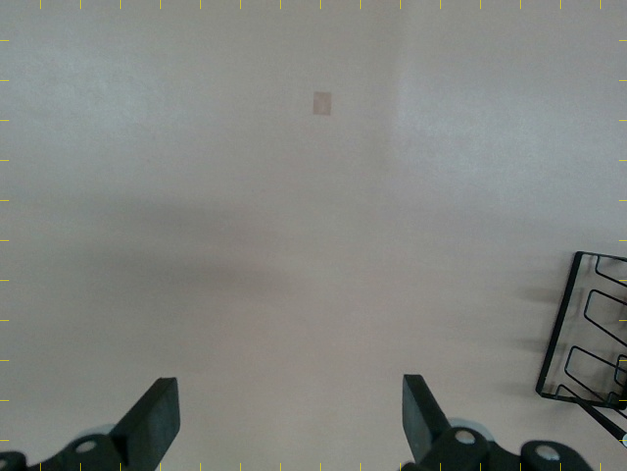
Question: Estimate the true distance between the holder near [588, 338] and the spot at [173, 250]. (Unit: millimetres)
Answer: Looks like 626 millimeters.

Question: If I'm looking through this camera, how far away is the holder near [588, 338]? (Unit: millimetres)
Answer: The camera is 560 millimeters from the holder near [588, 338].

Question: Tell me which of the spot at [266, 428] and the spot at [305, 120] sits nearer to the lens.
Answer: I'd say the spot at [305, 120].

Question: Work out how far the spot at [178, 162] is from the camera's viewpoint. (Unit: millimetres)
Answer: 525 millimeters.

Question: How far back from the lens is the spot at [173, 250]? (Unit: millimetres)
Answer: Around 549 millimeters.

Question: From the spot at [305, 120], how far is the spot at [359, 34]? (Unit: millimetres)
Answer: It's about 129 millimeters.

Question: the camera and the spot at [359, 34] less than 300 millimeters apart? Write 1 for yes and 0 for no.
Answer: 0

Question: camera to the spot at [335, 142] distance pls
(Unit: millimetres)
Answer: Roughly 516 millimeters from the viewpoint.

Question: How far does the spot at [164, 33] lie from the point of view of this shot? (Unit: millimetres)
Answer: Roughly 494 millimeters from the viewpoint.

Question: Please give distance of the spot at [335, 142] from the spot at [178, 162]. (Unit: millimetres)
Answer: About 218 millimeters.

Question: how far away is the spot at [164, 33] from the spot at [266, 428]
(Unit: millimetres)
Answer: My estimate is 592 millimeters.

